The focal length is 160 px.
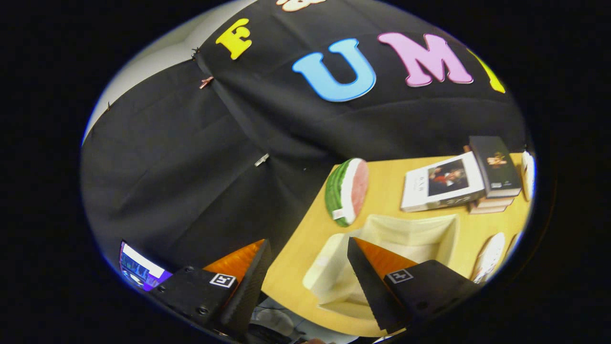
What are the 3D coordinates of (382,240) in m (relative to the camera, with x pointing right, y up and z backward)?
(0.209, -0.206, -0.385)

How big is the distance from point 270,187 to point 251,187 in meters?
0.14

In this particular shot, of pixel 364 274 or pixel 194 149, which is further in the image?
pixel 194 149

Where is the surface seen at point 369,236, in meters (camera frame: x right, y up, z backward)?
(0.145, -0.161, -0.337)

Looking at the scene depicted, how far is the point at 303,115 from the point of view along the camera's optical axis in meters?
0.77

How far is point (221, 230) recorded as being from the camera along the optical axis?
0.75 metres

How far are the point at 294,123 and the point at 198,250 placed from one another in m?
1.00

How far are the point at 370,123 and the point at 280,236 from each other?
0.97m

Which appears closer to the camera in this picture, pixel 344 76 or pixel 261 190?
pixel 344 76

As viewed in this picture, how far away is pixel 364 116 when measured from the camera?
2.138ft

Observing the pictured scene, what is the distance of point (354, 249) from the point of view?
5.08 inches

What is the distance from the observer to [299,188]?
114.3 cm

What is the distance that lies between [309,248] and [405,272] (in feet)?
1.79

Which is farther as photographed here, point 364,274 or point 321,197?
point 321,197

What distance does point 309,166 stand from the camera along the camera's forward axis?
1016mm

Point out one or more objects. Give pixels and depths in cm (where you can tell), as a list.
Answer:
- watermelon slice (347, 191): 52.5 cm
- wooden table (382, 195): 56.8 cm
- storage box (420, 233): 27.2 cm
- lit screen (141, 270)

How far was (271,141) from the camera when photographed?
0.97 m

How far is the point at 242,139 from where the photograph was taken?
93.0 cm
